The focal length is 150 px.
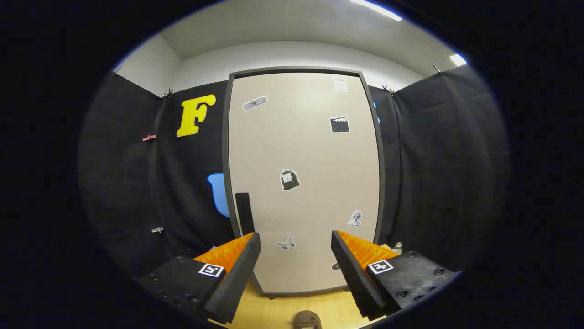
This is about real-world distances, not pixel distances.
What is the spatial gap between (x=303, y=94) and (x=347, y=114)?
12.8 centimetres

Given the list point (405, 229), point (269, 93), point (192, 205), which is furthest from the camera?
point (405, 229)

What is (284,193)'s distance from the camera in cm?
33.6

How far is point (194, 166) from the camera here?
703 millimetres

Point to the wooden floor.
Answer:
(273, 310)

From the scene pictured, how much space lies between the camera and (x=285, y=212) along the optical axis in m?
0.34

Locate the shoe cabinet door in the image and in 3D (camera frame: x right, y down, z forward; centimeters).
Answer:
(303, 183), at (1.8, 3.2, 33.8)

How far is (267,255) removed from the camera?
0.33 metres

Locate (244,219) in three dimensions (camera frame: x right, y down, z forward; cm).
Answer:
(-12.4, 13.5, 33.0)

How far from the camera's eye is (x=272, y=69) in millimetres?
319

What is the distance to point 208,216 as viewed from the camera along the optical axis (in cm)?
68.8

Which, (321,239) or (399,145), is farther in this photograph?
(399,145)

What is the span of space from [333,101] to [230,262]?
0.41m

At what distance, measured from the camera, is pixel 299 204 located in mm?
337

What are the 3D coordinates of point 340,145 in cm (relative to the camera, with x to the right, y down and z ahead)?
(10.7, -7.0, 34.2)

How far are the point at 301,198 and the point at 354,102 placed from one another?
321mm

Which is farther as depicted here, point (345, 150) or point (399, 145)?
point (399, 145)

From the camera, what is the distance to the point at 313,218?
1.113ft

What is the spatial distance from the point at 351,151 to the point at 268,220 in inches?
10.87
